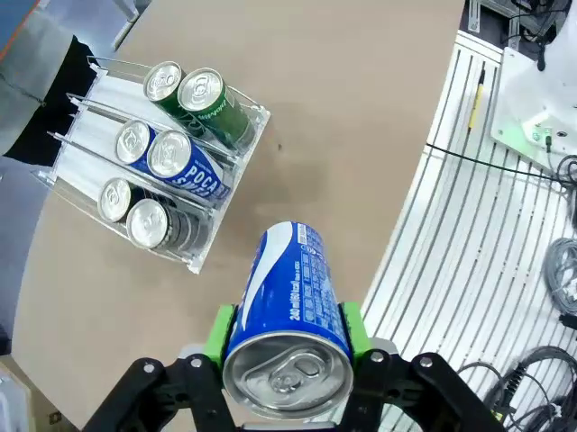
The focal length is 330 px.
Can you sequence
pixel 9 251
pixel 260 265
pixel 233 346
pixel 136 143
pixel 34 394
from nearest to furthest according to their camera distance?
pixel 233 346 → pixel 260 265 → pixel 136 143 → pixel 34 394 → pixel 9 251

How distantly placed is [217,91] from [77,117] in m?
0.39

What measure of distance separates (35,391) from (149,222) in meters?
1.61

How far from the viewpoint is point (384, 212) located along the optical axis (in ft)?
1.34

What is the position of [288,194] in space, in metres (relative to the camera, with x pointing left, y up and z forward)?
(0.002, 0.031, 0.433)

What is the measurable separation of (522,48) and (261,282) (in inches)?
73.97

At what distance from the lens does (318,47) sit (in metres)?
0.46

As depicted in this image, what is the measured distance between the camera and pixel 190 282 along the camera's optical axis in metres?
0.44

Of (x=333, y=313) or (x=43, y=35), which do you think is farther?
(x=43, y=35)

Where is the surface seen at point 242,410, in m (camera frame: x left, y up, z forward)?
(0.066, -0.267, 0.391)

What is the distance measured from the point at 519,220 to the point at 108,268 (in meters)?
0.73

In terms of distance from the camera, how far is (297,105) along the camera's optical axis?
1.471ft

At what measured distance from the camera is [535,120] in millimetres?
464

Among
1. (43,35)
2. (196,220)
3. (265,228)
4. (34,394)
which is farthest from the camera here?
(34,394)

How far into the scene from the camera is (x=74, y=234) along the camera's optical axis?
1.587 feet

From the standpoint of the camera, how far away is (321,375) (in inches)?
4.28

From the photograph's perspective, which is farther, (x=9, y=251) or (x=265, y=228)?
(x=9, y=251)

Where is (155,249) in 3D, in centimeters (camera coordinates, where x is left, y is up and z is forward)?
(14.7, -3.5, 33.5)

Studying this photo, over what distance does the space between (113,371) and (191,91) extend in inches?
17.71

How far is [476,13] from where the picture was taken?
116.8 centimetres

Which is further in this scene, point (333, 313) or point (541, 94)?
point (541, 94)

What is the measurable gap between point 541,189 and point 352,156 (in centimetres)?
41.5

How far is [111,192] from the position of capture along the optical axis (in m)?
0.34
